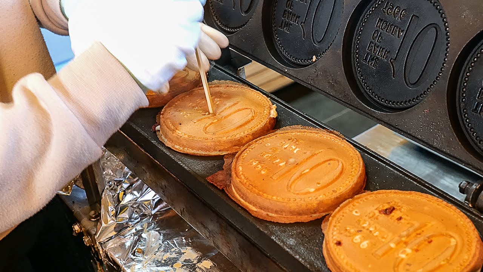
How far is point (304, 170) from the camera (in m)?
0.40
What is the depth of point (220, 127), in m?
0.48
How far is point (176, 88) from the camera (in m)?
0.54
